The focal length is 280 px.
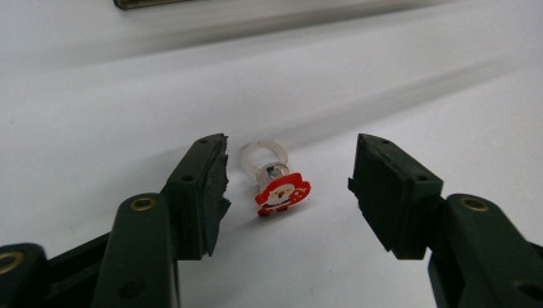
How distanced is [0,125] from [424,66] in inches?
8.98

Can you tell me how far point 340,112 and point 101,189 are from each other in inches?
4.73

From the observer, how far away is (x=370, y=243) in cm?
13.1

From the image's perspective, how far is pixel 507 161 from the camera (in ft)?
0.568

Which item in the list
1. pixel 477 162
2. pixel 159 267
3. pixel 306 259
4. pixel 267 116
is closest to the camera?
pixel 159 267

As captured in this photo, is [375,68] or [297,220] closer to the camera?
[297,220]

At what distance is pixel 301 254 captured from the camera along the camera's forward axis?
0.398ft

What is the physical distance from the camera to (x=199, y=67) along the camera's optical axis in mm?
142

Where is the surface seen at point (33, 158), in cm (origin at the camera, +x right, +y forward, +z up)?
(-9.3, 10.8, -0.2)

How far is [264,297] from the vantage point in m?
0.112

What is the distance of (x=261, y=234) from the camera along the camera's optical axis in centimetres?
12.0

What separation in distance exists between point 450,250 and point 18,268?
0.091 metres

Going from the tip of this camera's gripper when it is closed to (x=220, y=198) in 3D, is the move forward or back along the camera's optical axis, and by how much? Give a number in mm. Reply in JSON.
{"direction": "back", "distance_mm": 18}

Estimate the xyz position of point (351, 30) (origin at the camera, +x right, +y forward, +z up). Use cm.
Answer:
(5.2, 18.0, 8.0)

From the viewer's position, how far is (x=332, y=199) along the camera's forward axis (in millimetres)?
134

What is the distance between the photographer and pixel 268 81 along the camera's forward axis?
14.9 centimetres

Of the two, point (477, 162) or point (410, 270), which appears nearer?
point (410, 270)

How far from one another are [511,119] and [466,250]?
0.185m

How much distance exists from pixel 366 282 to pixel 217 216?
7.9 cm

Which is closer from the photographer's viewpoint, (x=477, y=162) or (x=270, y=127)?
(x=270, y=127)

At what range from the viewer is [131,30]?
140 millimetres

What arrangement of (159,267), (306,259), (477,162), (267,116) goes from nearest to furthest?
(159,267)
(306,259)
(267,116)
(477,162)

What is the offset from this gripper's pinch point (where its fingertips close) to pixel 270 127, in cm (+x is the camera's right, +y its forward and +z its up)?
(-1.0, 2.6, 2.1)

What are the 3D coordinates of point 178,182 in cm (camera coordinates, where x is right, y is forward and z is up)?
(-2.4, 7.2, -0.7)

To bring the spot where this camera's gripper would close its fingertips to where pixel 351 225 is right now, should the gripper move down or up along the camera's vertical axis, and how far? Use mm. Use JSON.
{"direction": "down", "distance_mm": 26}

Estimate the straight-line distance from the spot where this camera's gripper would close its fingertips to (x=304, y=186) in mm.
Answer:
7

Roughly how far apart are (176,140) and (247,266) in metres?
0.063
